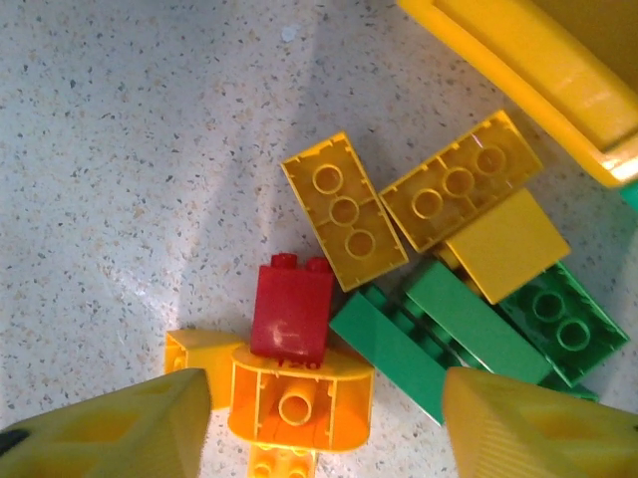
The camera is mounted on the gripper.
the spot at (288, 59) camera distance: 19.4 centimeters.
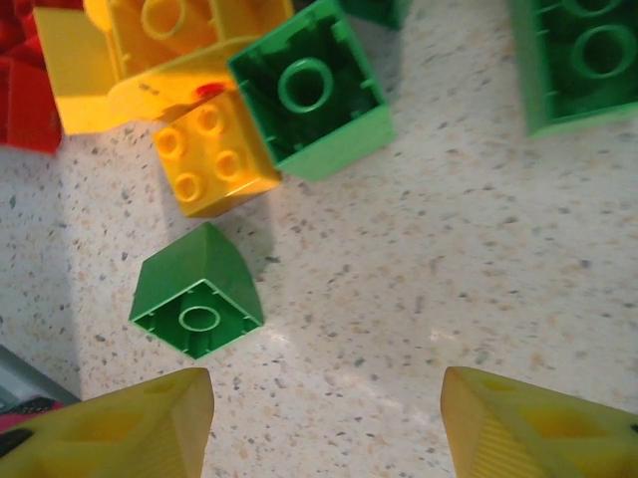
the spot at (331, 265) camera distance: 14.0 centimeters.
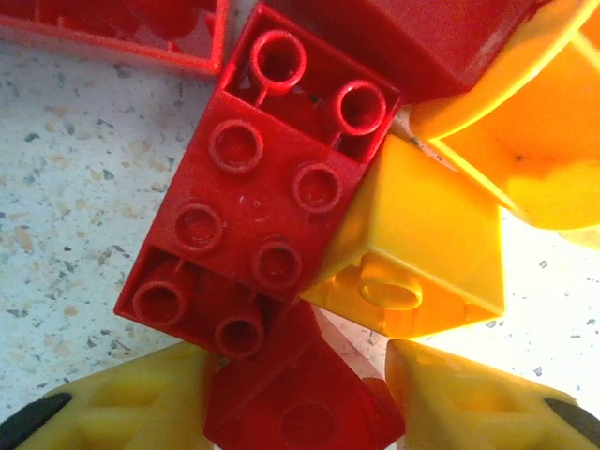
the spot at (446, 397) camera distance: 6.3 centimeters.
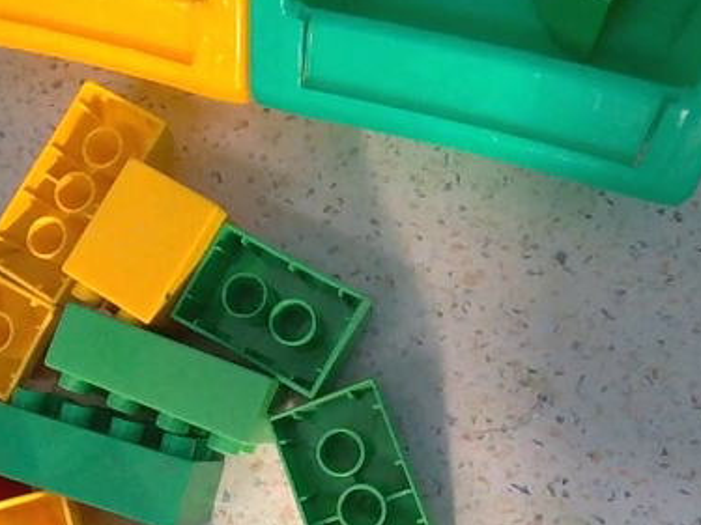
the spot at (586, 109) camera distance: 18.6 centimeters.
